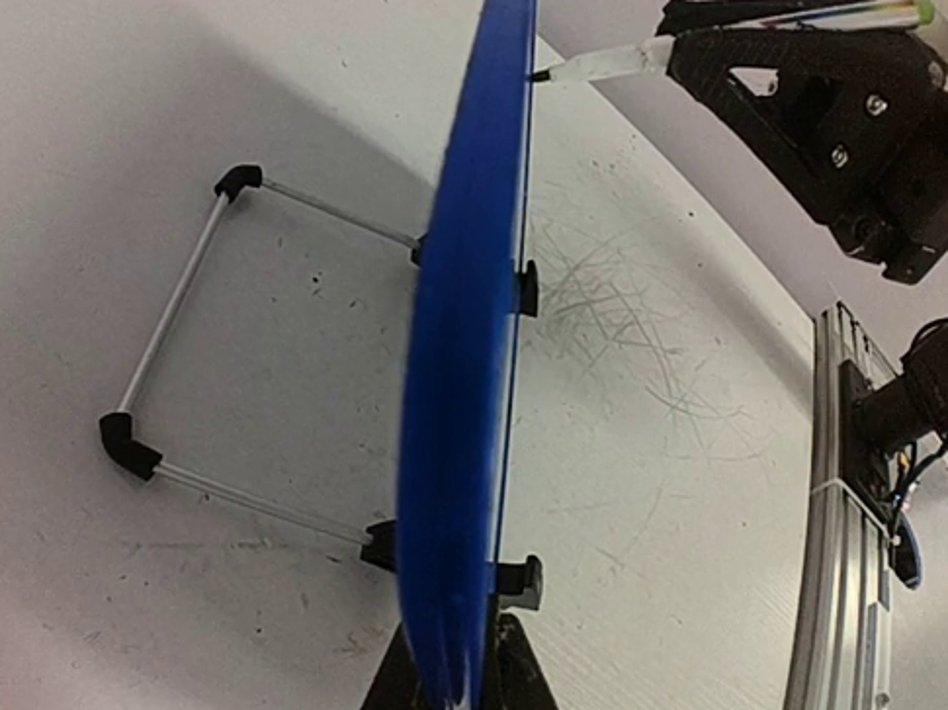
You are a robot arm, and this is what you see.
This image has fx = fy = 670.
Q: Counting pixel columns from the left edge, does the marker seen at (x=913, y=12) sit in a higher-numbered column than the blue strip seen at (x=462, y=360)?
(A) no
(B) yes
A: B
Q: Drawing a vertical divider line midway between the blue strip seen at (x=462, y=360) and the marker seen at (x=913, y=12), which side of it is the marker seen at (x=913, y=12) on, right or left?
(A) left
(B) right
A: B
